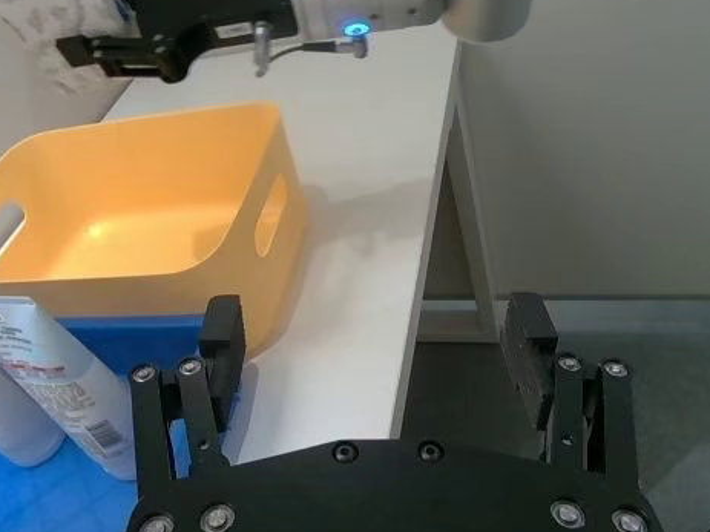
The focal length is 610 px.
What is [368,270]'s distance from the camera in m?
0.535

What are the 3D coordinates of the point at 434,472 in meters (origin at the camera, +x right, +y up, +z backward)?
(0.016, -0.041, -0.120)

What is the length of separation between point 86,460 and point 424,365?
38.57 inches

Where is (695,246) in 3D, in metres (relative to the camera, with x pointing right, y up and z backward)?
(0.598, 0.035, -1.055)

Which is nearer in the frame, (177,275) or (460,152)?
(177,275)

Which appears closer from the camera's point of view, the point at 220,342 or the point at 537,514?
the point at 537,514

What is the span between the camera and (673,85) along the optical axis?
833 mm

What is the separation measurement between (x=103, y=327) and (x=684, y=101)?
0.821 m

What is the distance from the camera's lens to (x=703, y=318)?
1.283 m

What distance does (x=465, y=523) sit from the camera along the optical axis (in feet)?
0.362

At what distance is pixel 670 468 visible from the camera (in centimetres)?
108.2

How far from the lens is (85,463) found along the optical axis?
0.457 m

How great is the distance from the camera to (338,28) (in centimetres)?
37.1

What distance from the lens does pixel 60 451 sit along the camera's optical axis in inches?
18.48

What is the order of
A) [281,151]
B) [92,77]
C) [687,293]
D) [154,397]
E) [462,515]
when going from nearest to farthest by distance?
1. [462,515]
2. [154,397]
3. [92,77]
4. [281,151]
5. [687,293]

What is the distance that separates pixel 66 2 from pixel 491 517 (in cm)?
36.1

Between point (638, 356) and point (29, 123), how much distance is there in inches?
46.33

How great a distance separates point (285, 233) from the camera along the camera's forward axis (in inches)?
20.31

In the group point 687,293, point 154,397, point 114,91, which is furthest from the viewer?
point 687,293

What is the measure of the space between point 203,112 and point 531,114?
0.583 m

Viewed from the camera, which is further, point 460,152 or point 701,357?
point 701,357

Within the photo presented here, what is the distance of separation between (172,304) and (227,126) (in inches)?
6.27

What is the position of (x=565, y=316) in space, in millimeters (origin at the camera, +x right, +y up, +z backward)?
(470, -113, -1357)
